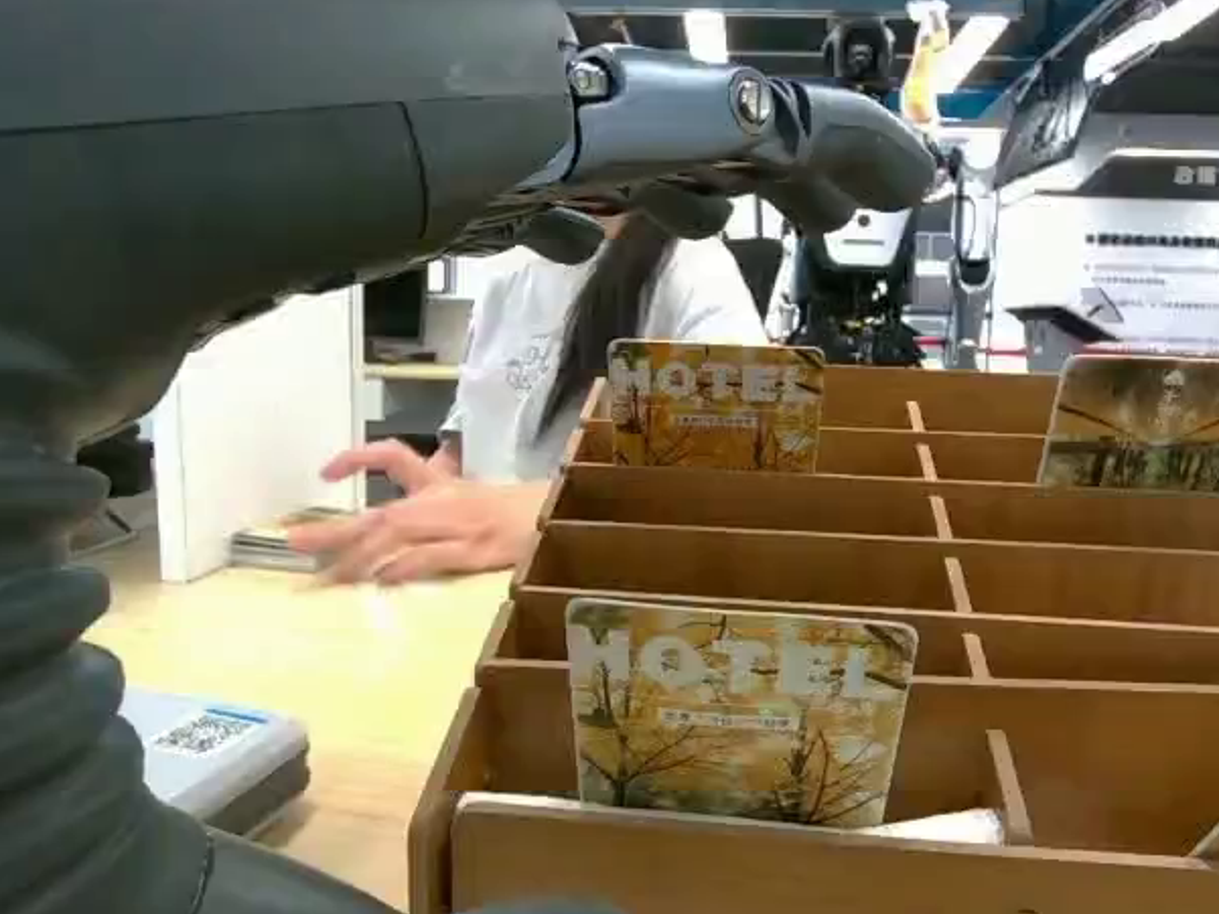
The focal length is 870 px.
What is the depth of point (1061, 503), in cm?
22.0
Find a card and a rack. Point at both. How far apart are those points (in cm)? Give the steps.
Card: at (737, 710), depth: about 14.1 cm
Rack: at (970, 639), depth: about 17.6 cm
Gap in the image plane: about 4.9 cm
Depth gap = 17.6 - 14.1 = 3.5 cm
Total distance = sqrt(gap in the image plane^2 + depth gap^2) = sqrt(4.9^2 + 3.5^2) = 6.0 cm
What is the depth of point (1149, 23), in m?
3.583
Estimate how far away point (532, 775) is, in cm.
17.0
